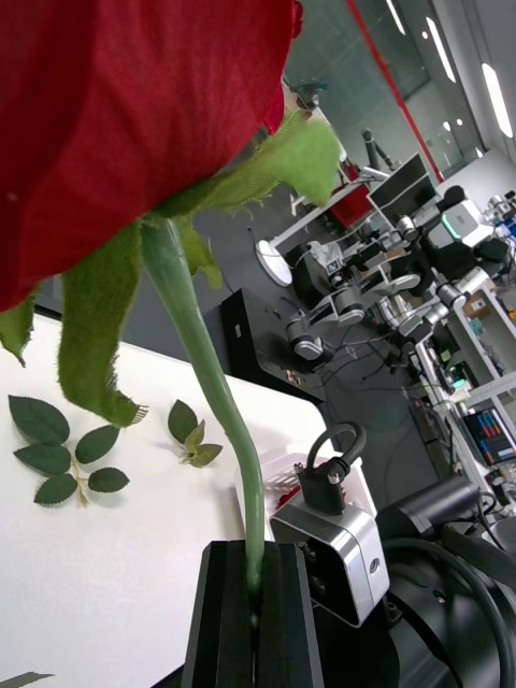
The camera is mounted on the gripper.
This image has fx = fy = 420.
### The spot at x=454, y=552 or the spot at x=175, y=407: which one is nearer the camera?
Options: the spot at x=454, y=552 | the spot at x=175, y=407
the spot at x=454, y=552

### The spot at x=484, y=96 or the spot at x=253, y=283: which one is nearer the camera?
Options: the spot at x=484, y=96 | the spot at x=253, y=283
the spot at x=253, y=283

### The spot at x=255, y=364 or the spot at x=81, y=456: which one is nearer the camera?
Options: the spot at x=255, y=364 | the spot at x=81, y=456
the spot at x=81, y=456

